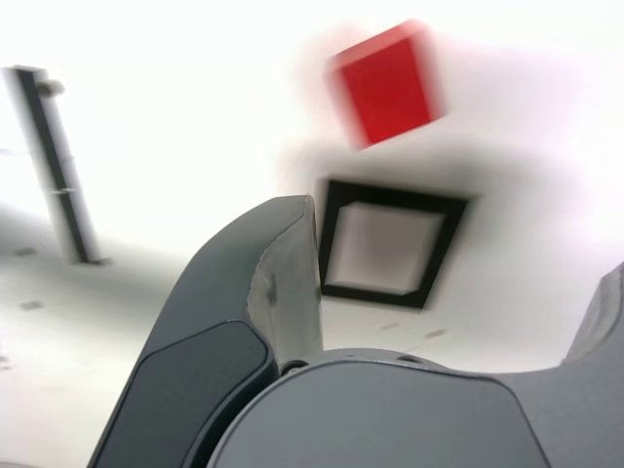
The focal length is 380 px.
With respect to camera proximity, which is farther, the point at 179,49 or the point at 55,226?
the point at 55,226

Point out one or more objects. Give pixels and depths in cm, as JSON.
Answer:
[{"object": "red cube", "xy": [386, 85], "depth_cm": 16.8}]

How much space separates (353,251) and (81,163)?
19.5cm

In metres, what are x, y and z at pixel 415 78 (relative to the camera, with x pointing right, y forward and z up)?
(0.047, 0.165, 0.068)

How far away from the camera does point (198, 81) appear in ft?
0.705

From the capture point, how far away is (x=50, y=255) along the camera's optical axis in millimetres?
305

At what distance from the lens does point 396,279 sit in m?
0.285

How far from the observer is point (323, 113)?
21.9 centimetres

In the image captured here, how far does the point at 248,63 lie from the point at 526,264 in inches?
8.92

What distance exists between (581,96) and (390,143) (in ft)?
0.333

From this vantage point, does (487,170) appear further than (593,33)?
Yes

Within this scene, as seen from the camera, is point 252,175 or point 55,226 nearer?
point 252,175

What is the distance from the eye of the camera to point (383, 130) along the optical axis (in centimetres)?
17.9

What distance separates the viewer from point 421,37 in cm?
19.2

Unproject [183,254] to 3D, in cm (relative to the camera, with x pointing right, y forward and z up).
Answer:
(-9.6, 29.1, -1.6)

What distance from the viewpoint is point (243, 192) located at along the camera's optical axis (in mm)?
254

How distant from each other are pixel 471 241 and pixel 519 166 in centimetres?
5.9

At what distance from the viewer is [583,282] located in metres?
0.270
